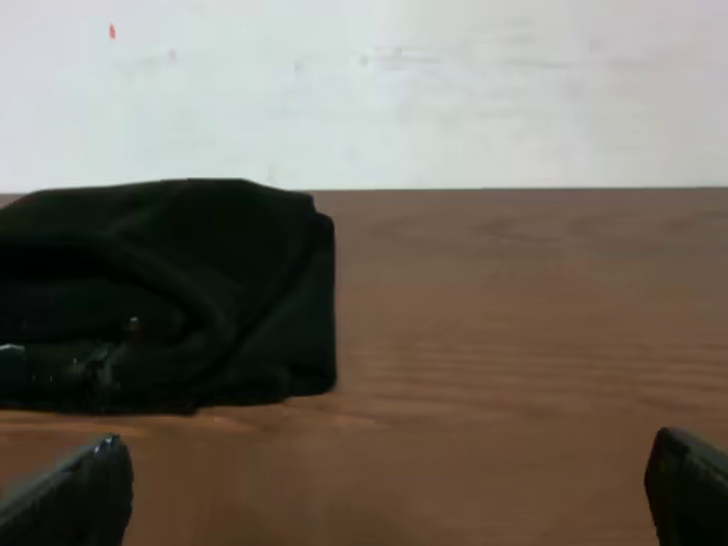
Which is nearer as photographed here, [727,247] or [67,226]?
[67,226]

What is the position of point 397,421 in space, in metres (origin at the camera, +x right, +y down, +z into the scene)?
(0.020, 0.088, 0.325)

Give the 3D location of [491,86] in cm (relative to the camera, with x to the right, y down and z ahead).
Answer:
(13.8, -20.3, 58.3)

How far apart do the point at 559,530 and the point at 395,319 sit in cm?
18.9

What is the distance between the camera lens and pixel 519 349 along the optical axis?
0.38 m

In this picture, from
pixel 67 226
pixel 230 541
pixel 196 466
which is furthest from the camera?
pixel 67 226

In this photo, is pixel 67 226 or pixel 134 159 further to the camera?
pixel 134 159

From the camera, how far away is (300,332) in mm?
367

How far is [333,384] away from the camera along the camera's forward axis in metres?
0.35

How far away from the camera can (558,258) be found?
494 millimetres

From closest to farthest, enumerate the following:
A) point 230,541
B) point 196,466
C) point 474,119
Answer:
1. point 230,541
2. point 196,466
3. point 474,119

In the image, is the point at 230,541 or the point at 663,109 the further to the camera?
the point at 663,109

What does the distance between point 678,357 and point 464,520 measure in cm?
21.2

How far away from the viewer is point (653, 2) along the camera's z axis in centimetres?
54.6

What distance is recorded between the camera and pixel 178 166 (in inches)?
24.16

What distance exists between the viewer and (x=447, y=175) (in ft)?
2.08

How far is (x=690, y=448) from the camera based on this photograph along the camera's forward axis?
82 millimetres

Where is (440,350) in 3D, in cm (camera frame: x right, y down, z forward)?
(5.4, 5.5, 38.2)

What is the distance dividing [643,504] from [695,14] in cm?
52.3

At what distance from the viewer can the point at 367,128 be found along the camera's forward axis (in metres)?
0.60

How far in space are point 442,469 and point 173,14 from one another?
0.49 metres

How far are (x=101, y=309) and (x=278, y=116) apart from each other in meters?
0.33

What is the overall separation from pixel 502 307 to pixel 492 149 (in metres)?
0.26
